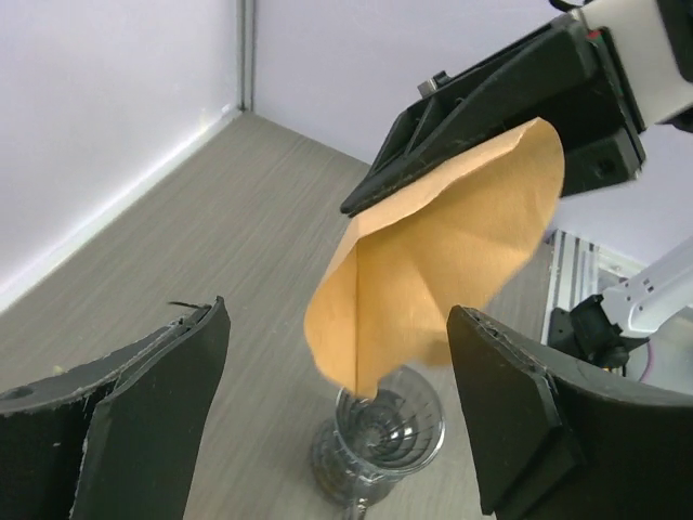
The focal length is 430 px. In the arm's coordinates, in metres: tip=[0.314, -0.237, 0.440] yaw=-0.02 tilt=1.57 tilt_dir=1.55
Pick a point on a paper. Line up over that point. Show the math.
Paper: at (441, 244)
Spot straight below the gripper: (332, 331)
Gap right in the picture ≈ 0.038 m
Gap up in the picture ≈ 0.029 m
Picture right, in the arm's axes = (cos(yaw), sin(yaw)) = (cos(-0.02), sin(-0.02)) = (1.000, -0.020)
Picture up, in the arm's axes = (-sin(yaw), cos(yaw)) = (0.020, 1.000)
Move = gap right × picture right + gap up × picture up = 0.038 × (1.000, -0.020) + 0.029 × (0.020, 1.000) = (0.039, 0.028) m
Target = tip + move = (0.314, -0.237) + (0.039, 0.028) = (0.353, -0.209) m
Length of the move = √(0.039² + 0.028²) = 0.048 m
Lined up before the move (within 0.02 m)? 0.048 ≥ 0.02, so no
